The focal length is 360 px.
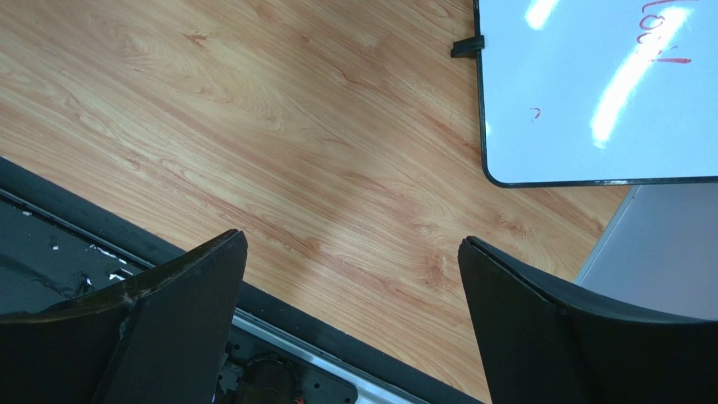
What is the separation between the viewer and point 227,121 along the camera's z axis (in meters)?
0.381

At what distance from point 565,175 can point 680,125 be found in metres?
0.092

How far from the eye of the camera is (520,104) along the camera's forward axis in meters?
0.358

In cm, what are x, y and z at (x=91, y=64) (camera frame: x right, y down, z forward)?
(-26.7, -13.8, 36.3)

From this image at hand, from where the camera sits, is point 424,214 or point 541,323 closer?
point 541,323

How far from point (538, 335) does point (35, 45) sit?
0.489 meters

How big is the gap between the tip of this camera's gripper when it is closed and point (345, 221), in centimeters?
25.4

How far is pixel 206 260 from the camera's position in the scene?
11.1 centimetres

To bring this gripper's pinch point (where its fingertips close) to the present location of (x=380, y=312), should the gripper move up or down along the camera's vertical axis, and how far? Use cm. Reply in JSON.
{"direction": "down", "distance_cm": 11.2}

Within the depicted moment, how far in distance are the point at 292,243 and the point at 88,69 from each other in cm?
27.3

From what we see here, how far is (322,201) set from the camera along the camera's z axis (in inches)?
15.70

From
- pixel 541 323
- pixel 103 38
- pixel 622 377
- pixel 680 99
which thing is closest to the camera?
pixel 622 377

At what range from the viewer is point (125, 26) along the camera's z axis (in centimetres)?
36.2

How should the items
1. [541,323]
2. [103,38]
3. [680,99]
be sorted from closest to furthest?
[541,323] → [680,99] → [103,38]

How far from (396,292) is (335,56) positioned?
27.0 centimetres

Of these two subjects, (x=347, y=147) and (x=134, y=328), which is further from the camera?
(x=347, y=147)

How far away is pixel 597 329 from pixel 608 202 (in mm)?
449

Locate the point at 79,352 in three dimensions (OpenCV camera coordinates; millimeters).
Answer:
(-46, 25, 60)

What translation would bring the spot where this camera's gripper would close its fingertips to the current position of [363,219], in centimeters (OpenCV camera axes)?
(1.1, 0.3, 25.5)

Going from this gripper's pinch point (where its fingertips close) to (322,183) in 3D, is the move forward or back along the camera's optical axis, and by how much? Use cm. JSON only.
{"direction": "forward", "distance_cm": 24.7}

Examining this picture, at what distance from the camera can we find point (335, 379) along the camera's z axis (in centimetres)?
41.3

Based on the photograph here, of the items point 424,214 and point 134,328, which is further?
point 424,214

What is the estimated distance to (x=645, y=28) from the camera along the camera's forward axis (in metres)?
0.300

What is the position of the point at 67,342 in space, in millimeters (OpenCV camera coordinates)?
(-46, 23, 57)

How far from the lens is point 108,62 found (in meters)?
0.364

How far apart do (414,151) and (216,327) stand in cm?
32.0

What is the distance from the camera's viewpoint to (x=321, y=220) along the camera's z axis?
40.1cm
